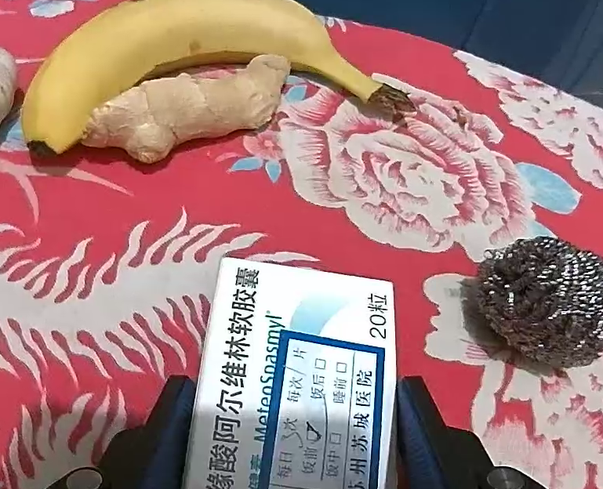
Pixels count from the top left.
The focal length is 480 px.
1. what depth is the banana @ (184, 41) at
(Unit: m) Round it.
Around 0.19 meters.
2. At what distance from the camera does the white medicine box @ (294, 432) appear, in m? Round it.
Around 0.11 meters.
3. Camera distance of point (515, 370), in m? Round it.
Around 0.15 meters.
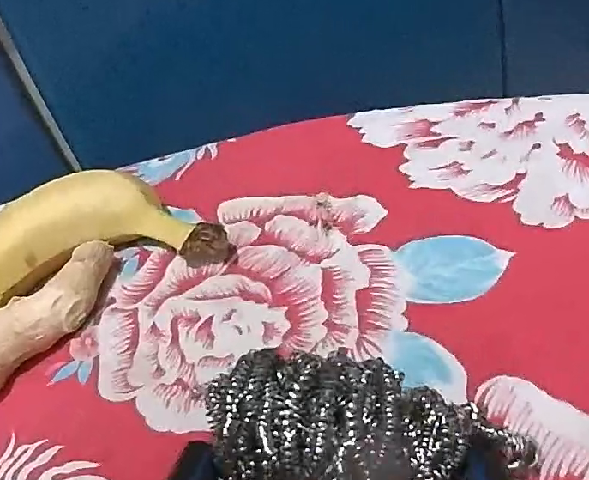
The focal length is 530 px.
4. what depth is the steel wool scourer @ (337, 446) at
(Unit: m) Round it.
Around 0.10 meters.
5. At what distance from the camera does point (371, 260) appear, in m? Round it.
Around 0.18 meters.
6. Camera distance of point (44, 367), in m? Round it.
Around 0.19 meters.
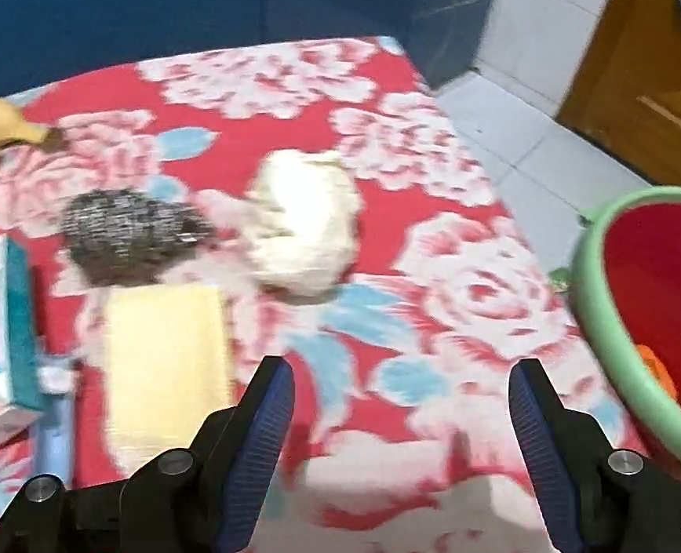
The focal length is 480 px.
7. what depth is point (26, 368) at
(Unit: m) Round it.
Around 0.17 meters.
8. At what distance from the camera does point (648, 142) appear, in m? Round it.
Around 1.04 meters.
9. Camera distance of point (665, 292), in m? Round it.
Around 0.40 meters.
